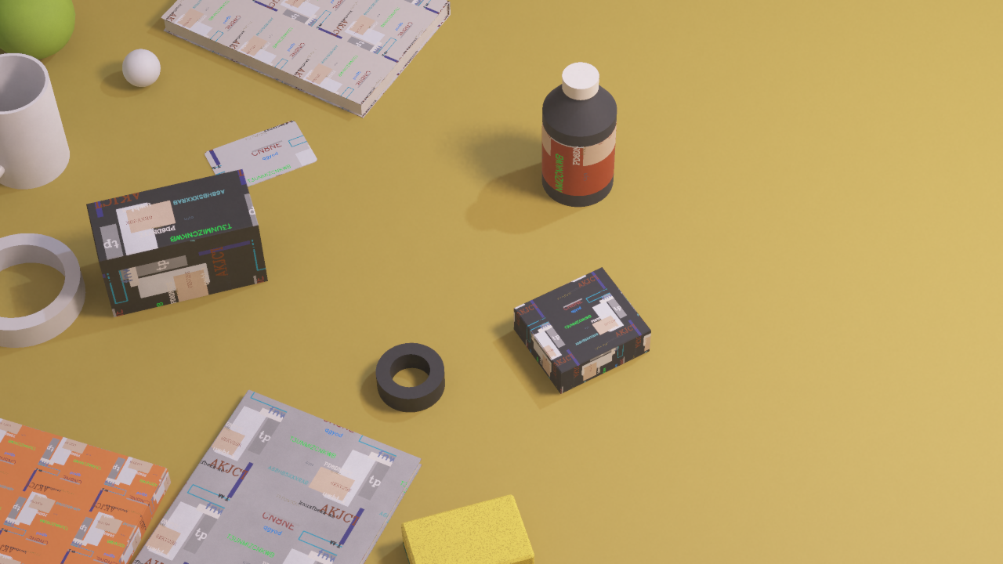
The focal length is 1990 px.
**Depth reading at the book seen at (315,41) (m)?**
1.80 m

**The card seen at (263,153) is how far from the camera (m)?**
1.74 m

**In this photo, does the ball seen at (141,67) lie less than 4 m from the point the shot was taken from? Write 1 for yes and 0 for no.**
1

